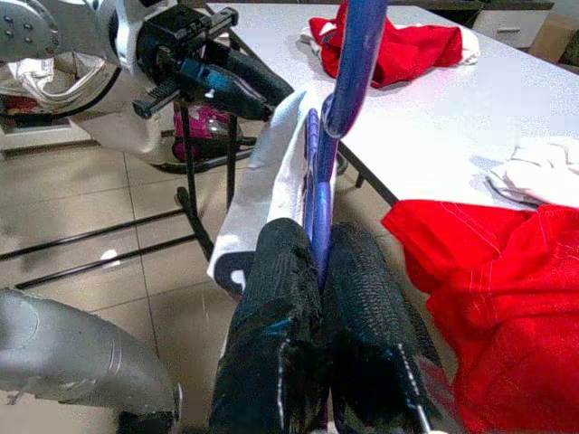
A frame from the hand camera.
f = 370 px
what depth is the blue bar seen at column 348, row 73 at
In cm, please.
6.3 centimetres
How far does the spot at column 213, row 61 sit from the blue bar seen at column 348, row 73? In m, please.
0.245 metres
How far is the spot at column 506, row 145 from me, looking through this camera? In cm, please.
54.2 centimetres
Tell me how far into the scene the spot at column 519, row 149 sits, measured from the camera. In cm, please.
45.7 centimetres
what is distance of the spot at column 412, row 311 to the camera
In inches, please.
2.5 inches
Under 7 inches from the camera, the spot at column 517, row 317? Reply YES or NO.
NO
